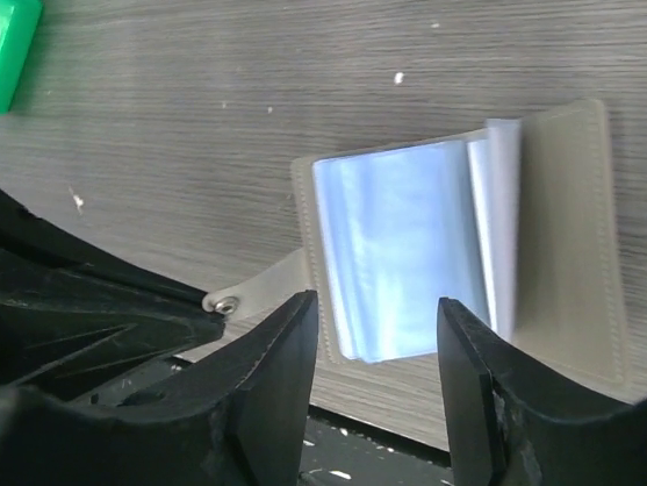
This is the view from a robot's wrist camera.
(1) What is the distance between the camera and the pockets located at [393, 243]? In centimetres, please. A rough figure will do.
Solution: Around 23 cm.
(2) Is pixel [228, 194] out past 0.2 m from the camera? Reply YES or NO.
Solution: YES.
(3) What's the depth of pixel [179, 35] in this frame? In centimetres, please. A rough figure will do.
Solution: It's 32 cm away.
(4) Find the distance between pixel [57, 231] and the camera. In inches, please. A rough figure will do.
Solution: That's 8 in.
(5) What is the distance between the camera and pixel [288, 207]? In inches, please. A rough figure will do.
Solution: About 12 in.
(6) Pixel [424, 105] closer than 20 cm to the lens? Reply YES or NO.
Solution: NO.
